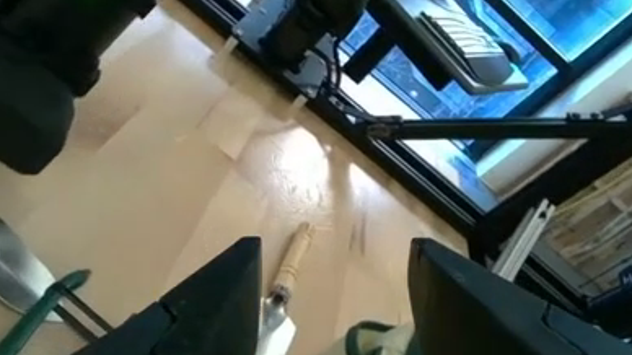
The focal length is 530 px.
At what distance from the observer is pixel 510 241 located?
2.205 feet

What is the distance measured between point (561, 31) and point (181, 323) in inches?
144.02

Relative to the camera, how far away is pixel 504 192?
364.6 centimetres

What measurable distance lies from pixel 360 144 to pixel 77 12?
477 mm

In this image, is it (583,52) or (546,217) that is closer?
(546,217)

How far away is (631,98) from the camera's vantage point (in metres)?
3.19

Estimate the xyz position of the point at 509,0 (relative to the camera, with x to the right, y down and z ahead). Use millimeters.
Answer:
(1170, -1078, 3256)

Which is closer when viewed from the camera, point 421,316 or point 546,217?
point 421,316

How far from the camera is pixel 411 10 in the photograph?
1.08 m

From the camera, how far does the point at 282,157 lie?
0.55m

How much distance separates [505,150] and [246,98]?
10.973ft

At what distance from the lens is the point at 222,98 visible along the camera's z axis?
0.54 metres

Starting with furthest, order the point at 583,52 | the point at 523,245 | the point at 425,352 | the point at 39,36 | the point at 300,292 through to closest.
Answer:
the point at 583,52, the point at 523,245, the point at 300,292, the point at 39,36, the point at 425,352

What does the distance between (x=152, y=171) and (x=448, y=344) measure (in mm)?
354

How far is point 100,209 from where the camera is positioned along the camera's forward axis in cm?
34.9

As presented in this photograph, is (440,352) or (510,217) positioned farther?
(510,217)

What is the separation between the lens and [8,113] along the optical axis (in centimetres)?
17.9

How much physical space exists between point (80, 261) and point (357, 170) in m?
0.38

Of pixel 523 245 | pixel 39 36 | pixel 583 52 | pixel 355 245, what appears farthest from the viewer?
pixel 583 52

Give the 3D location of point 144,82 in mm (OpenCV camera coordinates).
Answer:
(-157, -87, 469)

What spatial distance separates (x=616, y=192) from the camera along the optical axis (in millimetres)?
3525

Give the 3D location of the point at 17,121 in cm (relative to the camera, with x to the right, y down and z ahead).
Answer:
(-10.7, -2.0, 18.1)

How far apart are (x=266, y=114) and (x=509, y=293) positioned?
0.51 metres
